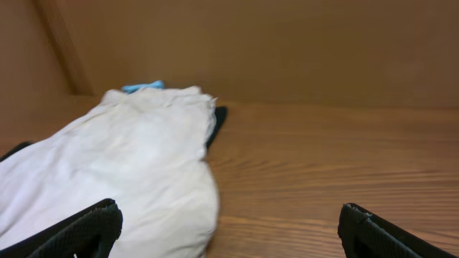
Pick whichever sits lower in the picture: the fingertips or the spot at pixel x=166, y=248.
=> In the picture, the spot at pixel x=166, y=248 appears lower than the fingertips.
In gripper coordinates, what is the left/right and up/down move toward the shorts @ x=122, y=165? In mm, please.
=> Move the gripper 154 millimetres to the left and 120 millimetres down.
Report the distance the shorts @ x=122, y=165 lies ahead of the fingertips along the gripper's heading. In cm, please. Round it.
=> Around 21 centimetres to go.
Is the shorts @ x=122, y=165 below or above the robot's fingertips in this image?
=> The shorts @ x=122, y=165 appears above the robot's fingertips in the image.
